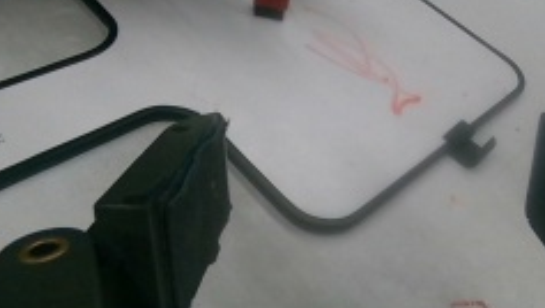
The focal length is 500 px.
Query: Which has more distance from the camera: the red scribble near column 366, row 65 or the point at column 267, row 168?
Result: red scribble near column 366, row 65
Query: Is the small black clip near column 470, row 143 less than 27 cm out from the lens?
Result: Yes.
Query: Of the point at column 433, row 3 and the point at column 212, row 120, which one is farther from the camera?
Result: point at column 433, row 3
